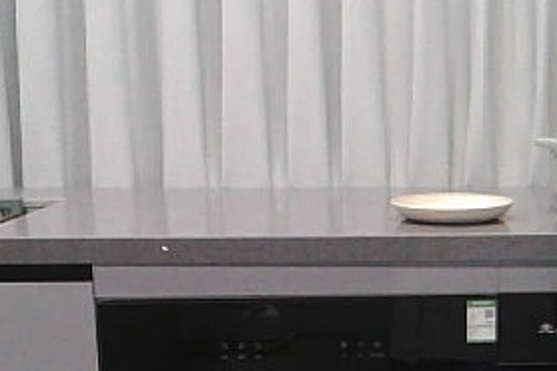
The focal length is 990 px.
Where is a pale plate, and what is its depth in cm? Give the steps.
Location: (431, 207)
Edges: (397, 208), (507, 208)
Size in the image = 507 - 397 = 110 px
Physical size: about 17.0 cm
Distance from the camera = focal length * physical size / size in the image = 990 * 17.0 / 110 = 153.0 cm
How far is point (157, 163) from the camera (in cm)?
205.7
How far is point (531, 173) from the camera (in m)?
2.050
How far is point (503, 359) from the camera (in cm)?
147.7
